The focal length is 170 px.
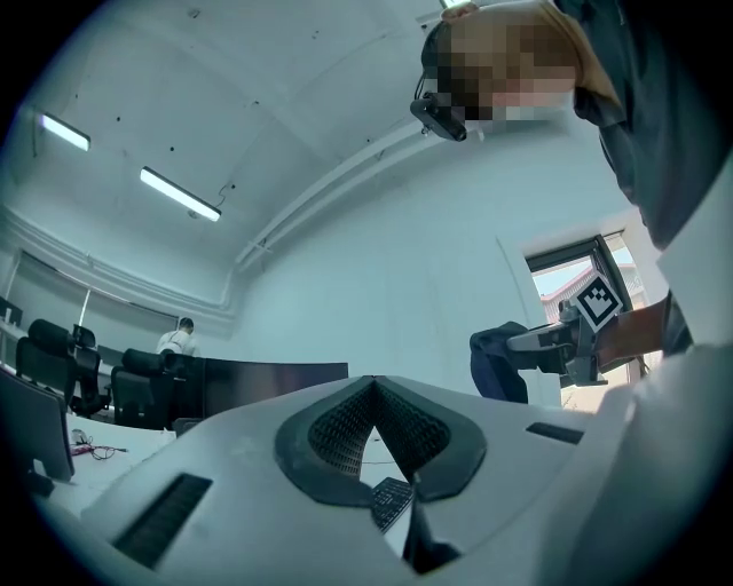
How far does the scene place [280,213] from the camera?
183.8cm

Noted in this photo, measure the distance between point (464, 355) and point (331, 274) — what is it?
1.348 m

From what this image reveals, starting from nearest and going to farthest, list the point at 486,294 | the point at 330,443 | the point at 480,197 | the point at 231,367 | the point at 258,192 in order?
the point at 330,443 → the point at 231,367 → the point at 486,294 → the point at 480,197 → the point at 258,192

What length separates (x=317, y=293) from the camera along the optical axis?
1729 millimetres

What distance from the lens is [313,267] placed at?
6.293 ft

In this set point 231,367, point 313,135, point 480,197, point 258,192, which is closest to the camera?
point 231,367

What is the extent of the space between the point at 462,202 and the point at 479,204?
0.136 m

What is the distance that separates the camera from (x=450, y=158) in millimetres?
1356

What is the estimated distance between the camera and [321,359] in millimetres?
1431

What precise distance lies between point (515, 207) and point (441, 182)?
2.233ft

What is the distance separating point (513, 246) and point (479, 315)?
1.638 ft

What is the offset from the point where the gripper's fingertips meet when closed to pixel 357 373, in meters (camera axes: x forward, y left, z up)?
(1.090, 0.090, -0.546)

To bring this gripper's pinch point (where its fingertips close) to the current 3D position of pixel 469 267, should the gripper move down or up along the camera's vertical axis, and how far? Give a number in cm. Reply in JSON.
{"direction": "up", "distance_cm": 21.5}

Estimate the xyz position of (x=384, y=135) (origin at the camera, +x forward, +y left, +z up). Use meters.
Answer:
(1.546, -0.171, 1.771)

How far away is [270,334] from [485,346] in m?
2.285

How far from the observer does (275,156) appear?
5.262 feet

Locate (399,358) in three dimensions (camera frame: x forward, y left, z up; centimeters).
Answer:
(107.4, -19.6, -43.3)

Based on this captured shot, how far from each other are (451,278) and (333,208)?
1.782m

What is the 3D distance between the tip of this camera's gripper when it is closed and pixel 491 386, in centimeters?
27.4

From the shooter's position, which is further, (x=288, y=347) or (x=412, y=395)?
(x=288, y=347)

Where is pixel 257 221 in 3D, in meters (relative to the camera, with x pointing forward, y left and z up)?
(2.375, 1.792, 1.141)

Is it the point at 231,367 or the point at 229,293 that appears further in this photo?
the point at 229,293

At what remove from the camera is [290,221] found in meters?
2.015

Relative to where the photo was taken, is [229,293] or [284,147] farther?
[229,293]

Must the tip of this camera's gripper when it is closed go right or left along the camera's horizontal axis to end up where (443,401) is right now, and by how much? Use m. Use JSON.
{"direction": "right", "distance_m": 0.029}

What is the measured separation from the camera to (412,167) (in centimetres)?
158.6

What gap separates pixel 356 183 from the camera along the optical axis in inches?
61.62
